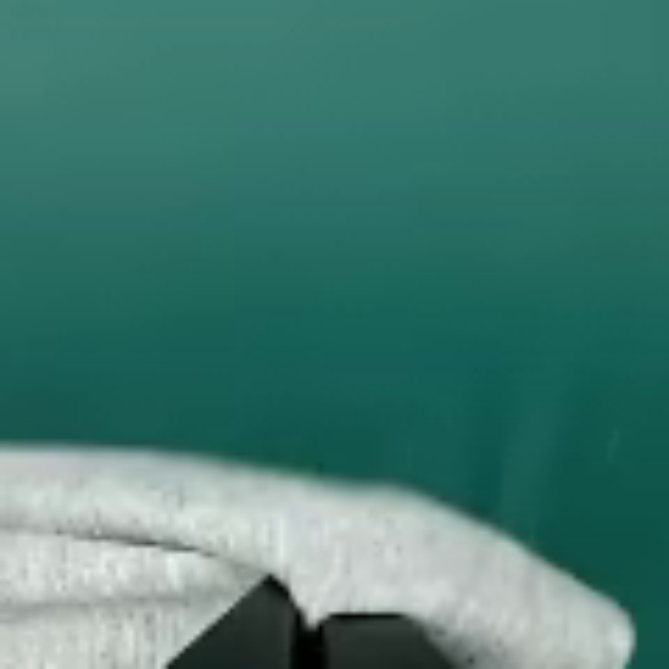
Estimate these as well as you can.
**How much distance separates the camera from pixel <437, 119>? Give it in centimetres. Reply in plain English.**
58.1 cm or so.

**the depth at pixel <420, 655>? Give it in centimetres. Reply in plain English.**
I'd say 13.2 cm.

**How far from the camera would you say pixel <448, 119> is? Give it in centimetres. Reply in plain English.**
It's about 58.1 cm away.

